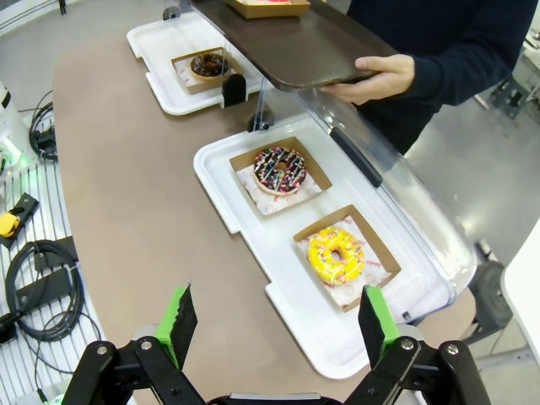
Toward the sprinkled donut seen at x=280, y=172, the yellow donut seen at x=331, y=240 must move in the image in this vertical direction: up.
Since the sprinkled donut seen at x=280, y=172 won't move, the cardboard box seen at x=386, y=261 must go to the left in the image to meet it.
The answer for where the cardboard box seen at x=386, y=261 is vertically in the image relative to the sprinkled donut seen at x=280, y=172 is down.
